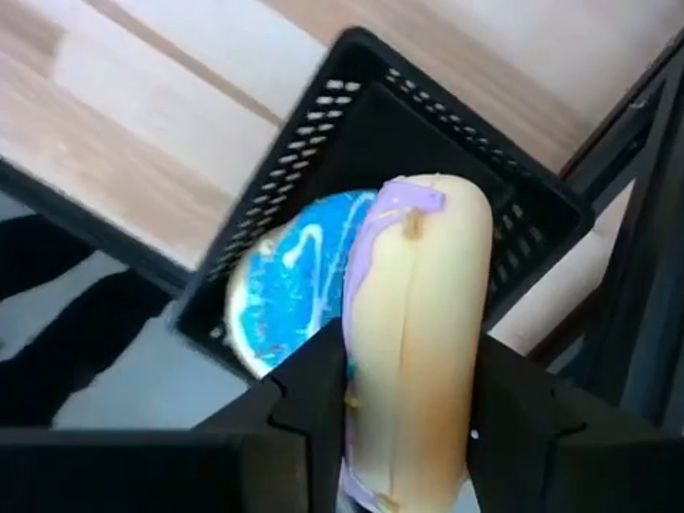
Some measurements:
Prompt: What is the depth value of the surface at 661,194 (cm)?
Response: Close to 13.4 cm.

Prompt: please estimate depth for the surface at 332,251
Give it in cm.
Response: 17.5 cm.

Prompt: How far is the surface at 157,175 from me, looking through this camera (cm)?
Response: Its depth is about 24.1 cm.

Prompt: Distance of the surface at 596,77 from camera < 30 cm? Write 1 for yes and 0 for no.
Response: 1

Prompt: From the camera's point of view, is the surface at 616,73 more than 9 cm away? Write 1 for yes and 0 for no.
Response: 1

